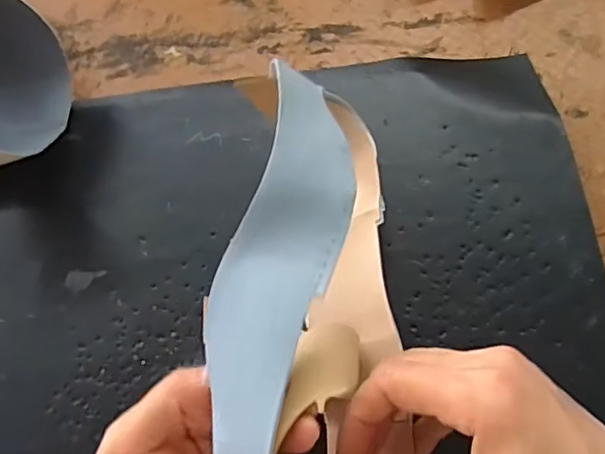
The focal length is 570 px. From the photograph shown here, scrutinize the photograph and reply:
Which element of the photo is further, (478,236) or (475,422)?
(478,236)

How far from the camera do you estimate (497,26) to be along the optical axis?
434mm

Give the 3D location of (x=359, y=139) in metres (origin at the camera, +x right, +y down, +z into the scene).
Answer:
(0.039, -0.059, 0.372)

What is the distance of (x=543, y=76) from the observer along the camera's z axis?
0.414m

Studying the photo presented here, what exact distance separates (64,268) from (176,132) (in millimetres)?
117

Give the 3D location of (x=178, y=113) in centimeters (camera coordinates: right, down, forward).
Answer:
(-8.9, -8.3, 42.1)

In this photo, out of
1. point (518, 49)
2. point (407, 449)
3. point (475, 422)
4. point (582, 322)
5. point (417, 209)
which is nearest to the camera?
point (475, 422)

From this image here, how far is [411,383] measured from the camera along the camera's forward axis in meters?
0.230

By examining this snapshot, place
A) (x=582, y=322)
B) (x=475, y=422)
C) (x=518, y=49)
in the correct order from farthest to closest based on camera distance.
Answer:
(x=518, y=49) > (x=582, y=322) > (x=475, y=422)

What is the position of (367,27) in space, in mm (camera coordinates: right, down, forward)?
(54, -164, 451)

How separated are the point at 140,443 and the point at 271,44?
0.313m

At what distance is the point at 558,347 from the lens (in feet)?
1.088

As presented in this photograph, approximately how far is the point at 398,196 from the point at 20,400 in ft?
0.857

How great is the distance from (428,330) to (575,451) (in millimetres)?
142

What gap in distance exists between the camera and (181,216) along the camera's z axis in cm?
39.5

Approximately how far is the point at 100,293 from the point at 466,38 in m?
0.327

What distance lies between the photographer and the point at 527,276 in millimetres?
349

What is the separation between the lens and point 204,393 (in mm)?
266

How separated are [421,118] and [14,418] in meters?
0.317

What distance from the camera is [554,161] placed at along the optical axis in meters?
0.368

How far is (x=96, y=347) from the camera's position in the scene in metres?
0.372

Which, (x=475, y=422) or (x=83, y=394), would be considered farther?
(x=83, y=394)

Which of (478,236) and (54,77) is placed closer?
(478,236)
